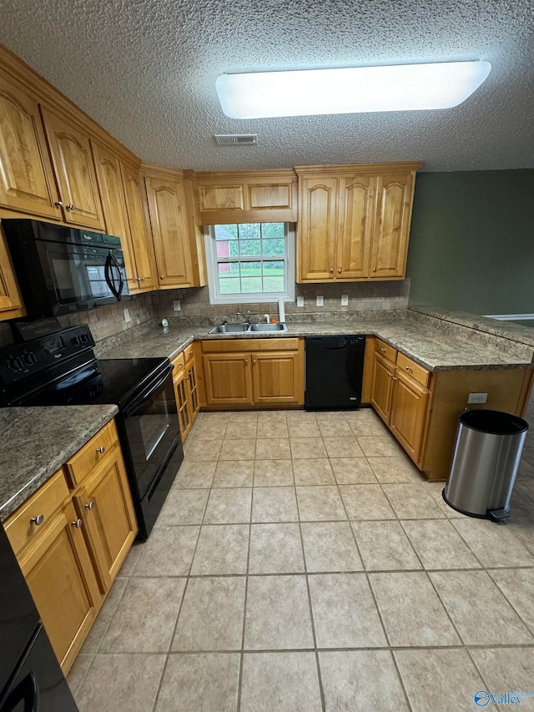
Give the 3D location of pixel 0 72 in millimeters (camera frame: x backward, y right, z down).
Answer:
(-1246, -1149, -1223)

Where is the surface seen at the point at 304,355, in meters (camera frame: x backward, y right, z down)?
(-2.93, 0.38, -0.01)

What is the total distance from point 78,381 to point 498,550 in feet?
8.30

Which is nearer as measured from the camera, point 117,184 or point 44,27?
point 44,27

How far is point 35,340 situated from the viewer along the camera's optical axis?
5.23ft

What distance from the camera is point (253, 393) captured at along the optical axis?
10.1 ft

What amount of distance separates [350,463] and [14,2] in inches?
114

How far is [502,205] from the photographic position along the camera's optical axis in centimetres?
302

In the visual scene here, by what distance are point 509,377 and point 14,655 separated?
2.50m

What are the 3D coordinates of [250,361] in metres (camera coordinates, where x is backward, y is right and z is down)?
(-2.96, -0.17, 0.06)

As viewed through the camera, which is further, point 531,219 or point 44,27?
point 531,219

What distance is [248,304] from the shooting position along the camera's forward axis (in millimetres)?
3377

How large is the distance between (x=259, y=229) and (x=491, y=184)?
244 cm

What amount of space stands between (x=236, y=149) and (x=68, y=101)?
1131 millimetres

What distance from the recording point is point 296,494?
2.00m

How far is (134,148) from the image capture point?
2.24 m

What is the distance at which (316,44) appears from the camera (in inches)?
49.7

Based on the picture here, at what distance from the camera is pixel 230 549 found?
1.61 metres

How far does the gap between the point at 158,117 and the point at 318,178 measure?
153 centimetres

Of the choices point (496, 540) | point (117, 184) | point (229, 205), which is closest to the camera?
point (496, 540)

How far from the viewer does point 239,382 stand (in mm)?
3029

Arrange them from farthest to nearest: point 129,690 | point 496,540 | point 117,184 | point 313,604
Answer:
point 117,184
point 496,540
point 313,604
point 129,690

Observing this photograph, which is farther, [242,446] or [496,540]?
[242,446]
